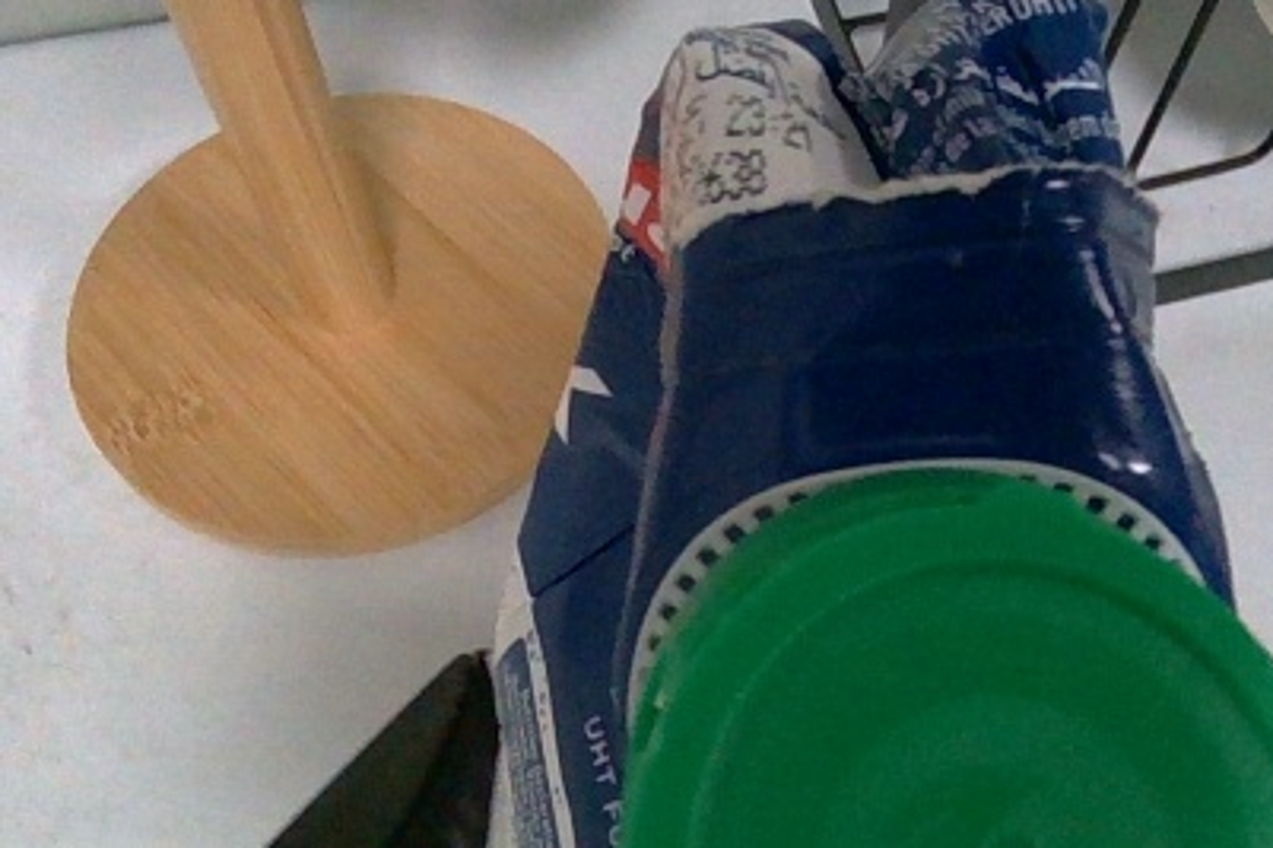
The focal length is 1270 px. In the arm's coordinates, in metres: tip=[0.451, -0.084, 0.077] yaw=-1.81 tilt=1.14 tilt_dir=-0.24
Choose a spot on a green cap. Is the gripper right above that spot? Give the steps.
Green cap: pixel (998, 843)
Going straight down, the gripper lands at: (822, 667)
Offset right in the picture ≈ 0.003 m
Offset up in the picture ≈ -0.025 m
Picture right, in the arm's axes = (cos(yaw), sin(yaw)) = (cos(-1.81), sin(-1.81)) = (-0.237, -0.972)
Picture up, in the arm's axes = (-sin(yaw), cos(yaw)) = (0.972, -0.237)
Move = offset right × picture right + offset up × picture up = 0.003 × (-0.237, -0.972) + (-0.025) × (0.972, -0.237) = (-0.025, 0.003) m
New position = tip + move = (0.451, -0.084) + (-0.025, 0.003) = (0.426, -0.081) m
Distance to move = √((-0.025)² + 0.003²) = 0.025 m
Lined up (within 0.02 m)? 0.025 ≥ 0.02, so no
